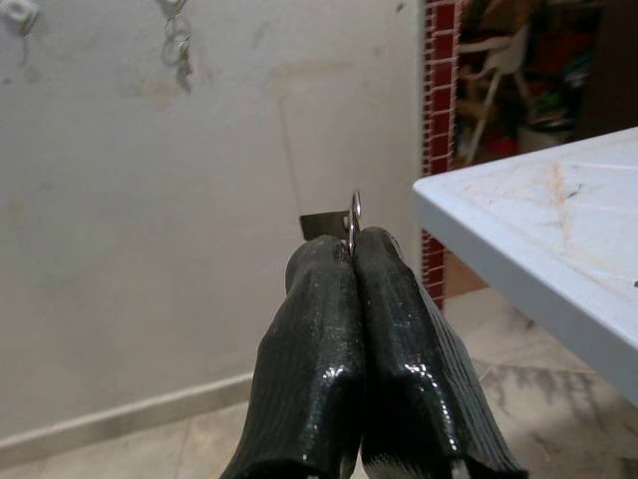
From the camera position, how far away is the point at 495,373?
1057mm

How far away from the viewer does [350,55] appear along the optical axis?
0.80m

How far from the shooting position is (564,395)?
975mm

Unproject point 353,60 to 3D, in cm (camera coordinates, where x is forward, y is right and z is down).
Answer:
(80.6, 6.9, -34.3)

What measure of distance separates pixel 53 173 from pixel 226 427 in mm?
711

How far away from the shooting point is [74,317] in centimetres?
87.0

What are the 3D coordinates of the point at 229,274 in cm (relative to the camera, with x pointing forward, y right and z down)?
(91.5, -20.2, 9.7)

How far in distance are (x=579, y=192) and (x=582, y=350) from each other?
20.0cm

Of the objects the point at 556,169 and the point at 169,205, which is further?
the point at 169,205

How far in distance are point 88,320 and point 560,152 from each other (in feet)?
3.09

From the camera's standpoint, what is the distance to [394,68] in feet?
2.71

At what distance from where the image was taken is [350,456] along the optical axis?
60 mm

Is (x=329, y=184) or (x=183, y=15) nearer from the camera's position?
(x=183, y=15)

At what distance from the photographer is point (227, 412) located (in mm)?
1051

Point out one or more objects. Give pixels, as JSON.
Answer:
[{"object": "keys", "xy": [349, 222]}]

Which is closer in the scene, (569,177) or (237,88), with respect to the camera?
(569,177)

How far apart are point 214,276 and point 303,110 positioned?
413mm

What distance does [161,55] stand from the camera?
714mm
